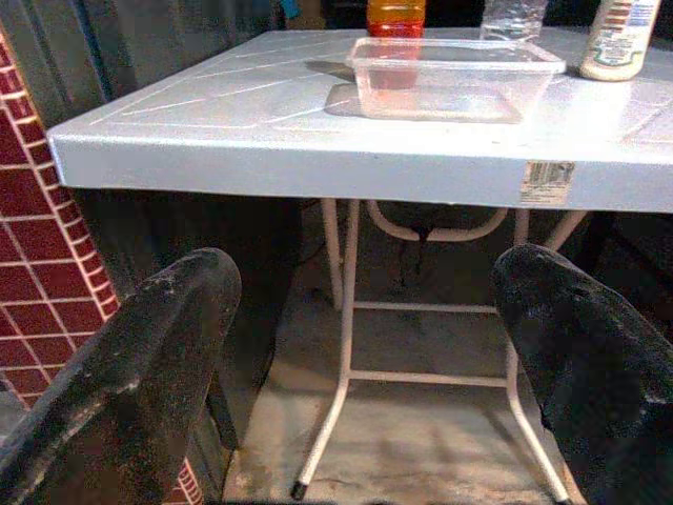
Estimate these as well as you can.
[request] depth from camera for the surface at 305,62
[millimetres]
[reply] ~561 millimetres
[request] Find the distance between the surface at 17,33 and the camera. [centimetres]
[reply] ~32 centimetres
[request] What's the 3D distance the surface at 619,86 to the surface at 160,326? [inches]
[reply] ~20 inches
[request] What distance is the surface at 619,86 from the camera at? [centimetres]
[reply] ~43 centimetres
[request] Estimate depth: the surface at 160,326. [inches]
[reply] ~3 inches
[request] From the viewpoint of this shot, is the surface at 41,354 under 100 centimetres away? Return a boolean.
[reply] True
